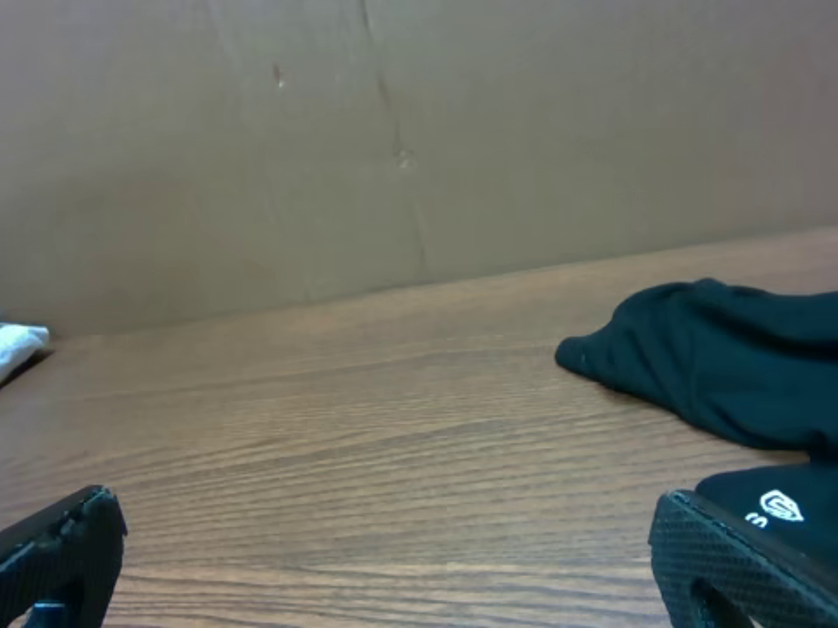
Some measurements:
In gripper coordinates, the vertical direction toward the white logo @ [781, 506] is down.
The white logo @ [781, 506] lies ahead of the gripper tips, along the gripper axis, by 134 mm.
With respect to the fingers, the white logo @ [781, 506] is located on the right.
